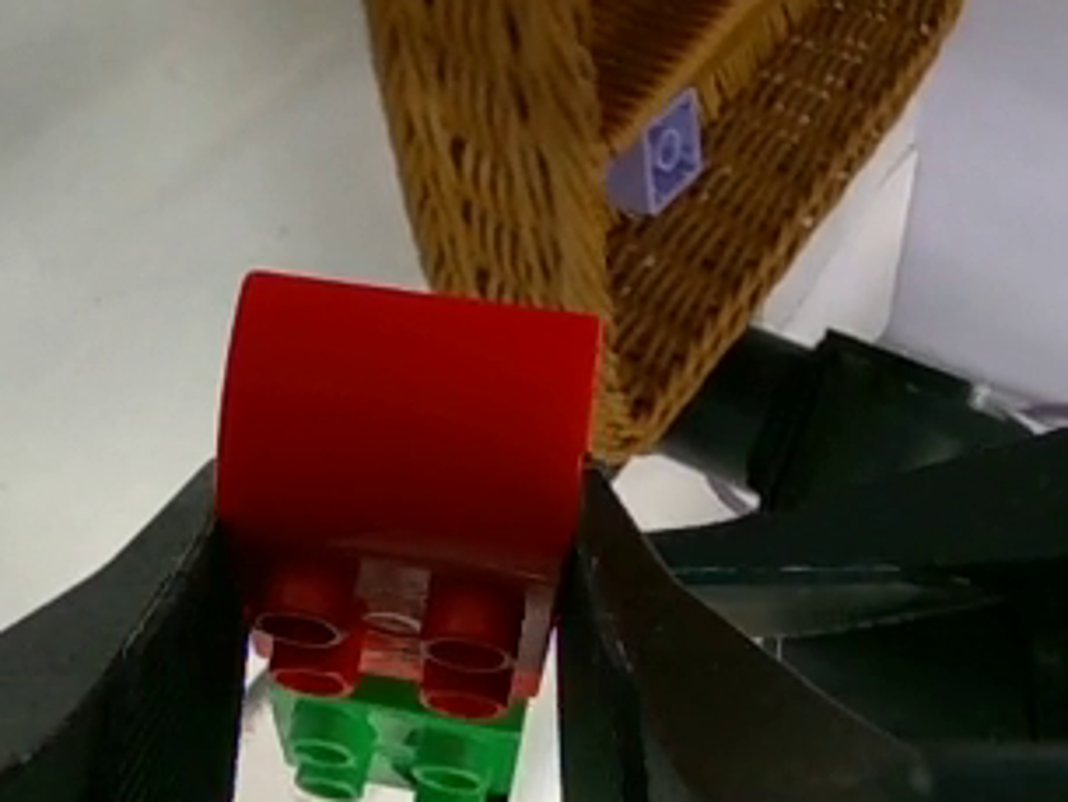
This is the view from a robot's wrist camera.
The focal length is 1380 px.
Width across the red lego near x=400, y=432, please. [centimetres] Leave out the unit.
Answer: 3.0
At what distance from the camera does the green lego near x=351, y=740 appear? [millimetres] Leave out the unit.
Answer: 164
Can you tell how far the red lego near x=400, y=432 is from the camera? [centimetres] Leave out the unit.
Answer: 11.3
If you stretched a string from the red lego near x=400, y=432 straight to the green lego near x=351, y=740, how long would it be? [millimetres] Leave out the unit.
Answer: 66
